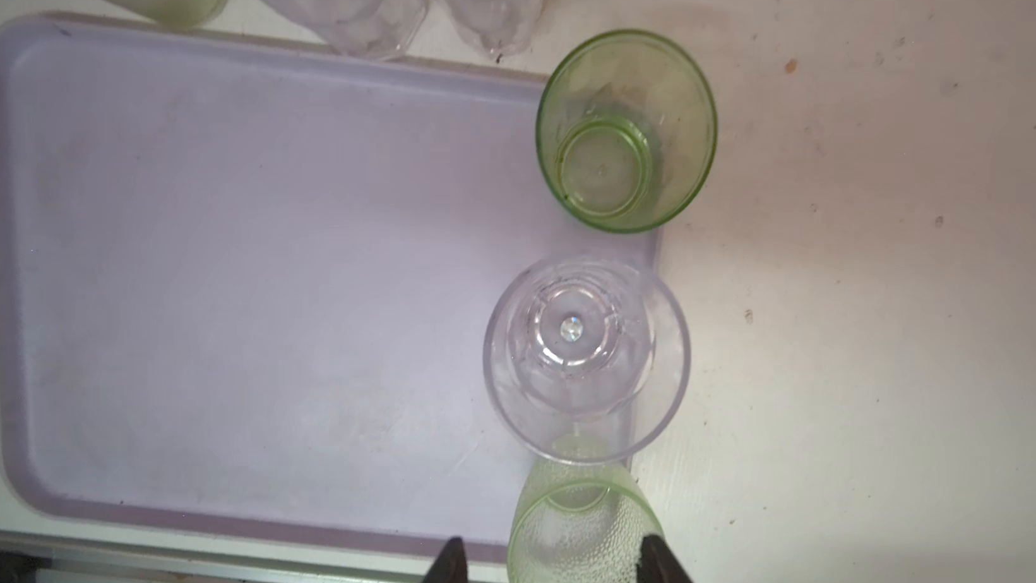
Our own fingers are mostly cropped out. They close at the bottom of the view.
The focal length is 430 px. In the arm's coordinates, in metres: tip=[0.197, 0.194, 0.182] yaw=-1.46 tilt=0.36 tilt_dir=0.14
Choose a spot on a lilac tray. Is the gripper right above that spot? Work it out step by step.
Lilac tray: pixel (228, 270)
Where the gripper would land: (545, 373)
Offset right in the image ≈ -0.188 m
Offset up in the image ≈ 0.060 m
Image right, in the arm's axes = (cos(yaw), sin(yaw)) = (cos(-1.46), sin(-1.46)) = (0.111, -0.994)
Image up, in the arm's axes = (-sin(yaw), cos(yaw)) = (0.994, 0.111)
Move = offset right × image right + offset up × image up = -0.188 × (0.111, -0.994) + 0.060 × (0.994, 0.111) = (0.039, 0.194) m
New position = tip + move = (0.197, 0.194) + (0.039, 0.194) = (0.236, 0.388) m
Length of the move = √(0.039² + 0.194²) = 0.198 m
Lined up (within 0.02 m)? 0.198 ≥ 0.02, so no
